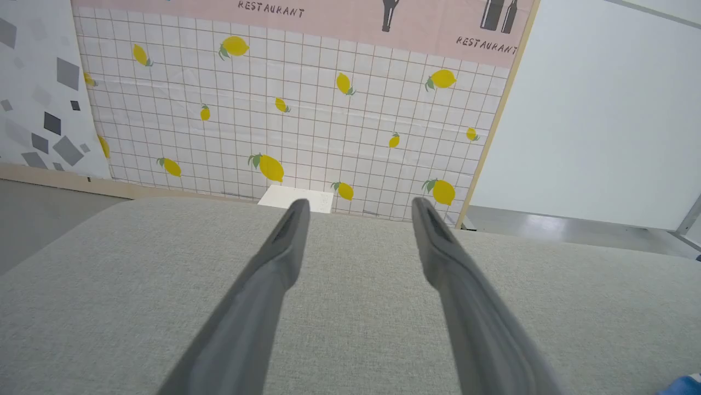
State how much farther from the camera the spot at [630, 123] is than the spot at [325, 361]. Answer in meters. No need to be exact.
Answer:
0.80m
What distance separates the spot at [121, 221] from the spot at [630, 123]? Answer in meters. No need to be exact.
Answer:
1.59m
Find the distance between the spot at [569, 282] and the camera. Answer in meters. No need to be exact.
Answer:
0.33m
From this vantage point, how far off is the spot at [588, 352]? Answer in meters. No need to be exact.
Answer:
0.23m
